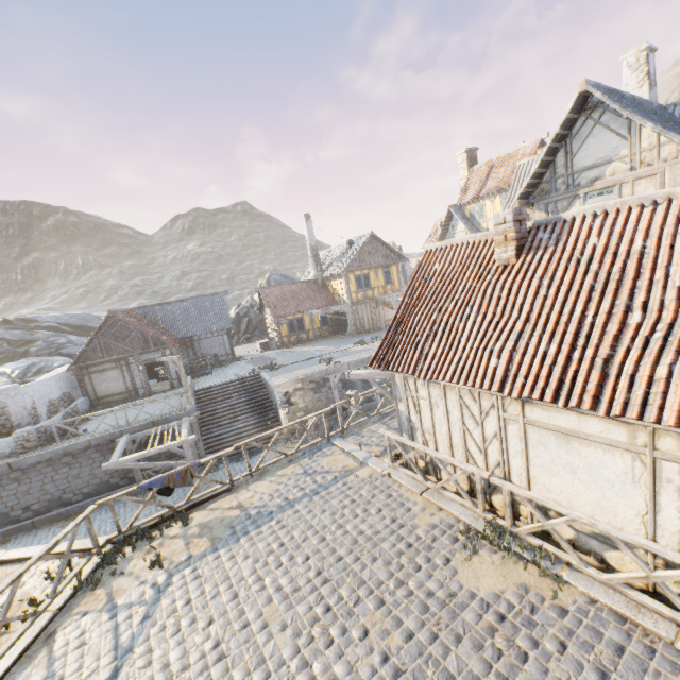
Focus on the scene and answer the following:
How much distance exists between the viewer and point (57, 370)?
28.0 metres

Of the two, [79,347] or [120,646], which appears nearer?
[120,646]

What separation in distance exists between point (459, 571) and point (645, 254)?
21.2 feet

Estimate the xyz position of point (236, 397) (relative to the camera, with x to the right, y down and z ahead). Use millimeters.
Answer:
(-6765, 3781, 22203)

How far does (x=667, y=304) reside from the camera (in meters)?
5.16

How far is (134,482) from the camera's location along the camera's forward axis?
1752 centimetres

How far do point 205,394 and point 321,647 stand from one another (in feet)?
61.9

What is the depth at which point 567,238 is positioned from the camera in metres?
7.08

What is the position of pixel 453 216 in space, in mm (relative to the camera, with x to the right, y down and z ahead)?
(10504, -11491, 31562)

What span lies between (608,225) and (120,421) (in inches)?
868

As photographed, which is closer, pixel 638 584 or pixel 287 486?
pixel 638 584

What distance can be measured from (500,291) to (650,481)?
13.9 feet

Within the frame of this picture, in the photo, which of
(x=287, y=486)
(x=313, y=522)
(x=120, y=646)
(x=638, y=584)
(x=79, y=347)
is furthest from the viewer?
(x=79, y=347)

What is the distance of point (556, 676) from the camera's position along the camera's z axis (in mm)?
4477

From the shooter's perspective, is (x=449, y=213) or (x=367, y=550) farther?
(x=449, y=213)

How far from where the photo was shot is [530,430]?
244 inches

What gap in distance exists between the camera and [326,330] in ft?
111

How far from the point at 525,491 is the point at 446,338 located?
11.4ft

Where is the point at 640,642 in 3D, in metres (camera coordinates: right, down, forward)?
(4.13, 4.16, 4.68)

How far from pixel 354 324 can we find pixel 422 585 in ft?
85.6

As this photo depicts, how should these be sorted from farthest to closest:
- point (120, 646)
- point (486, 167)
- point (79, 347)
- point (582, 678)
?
1. point (79, 347)
2. point (486, 167)
3. point (120, 646)
4. point (582, 678)

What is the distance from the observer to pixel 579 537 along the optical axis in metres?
5.93

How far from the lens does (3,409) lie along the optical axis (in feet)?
53.6
